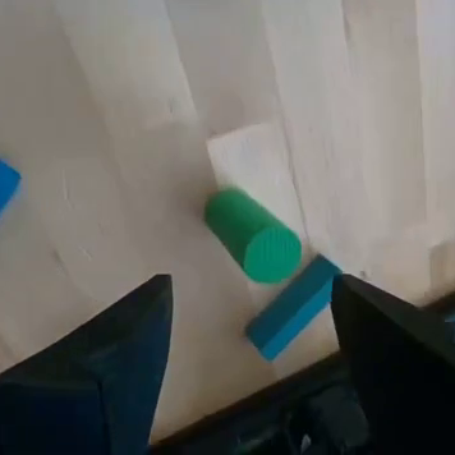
Prompt: Scanning upward from the bottom edge of the image, which of the green cylinder @ (x=251, y=235) or the short blue block @ (x=294, y=306) do you hit last?
Response: The green cylinder.

Prompt: Printing this photo line by line beginning at the top, would the green cylinder @ (x=251, y=235) start printing later than the short blue block @ (x=294, y=306)?
Response: No.

